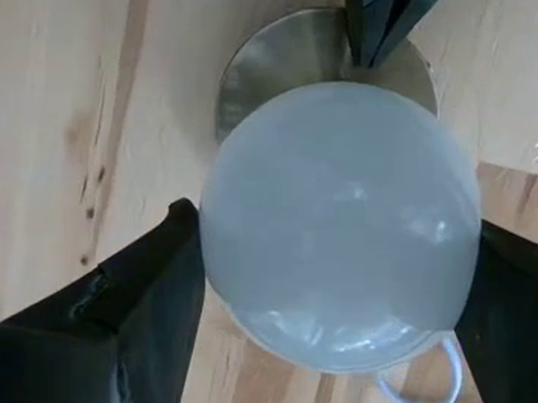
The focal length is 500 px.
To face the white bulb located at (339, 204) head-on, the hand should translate 0.1 cm right and 1.5 cm up.
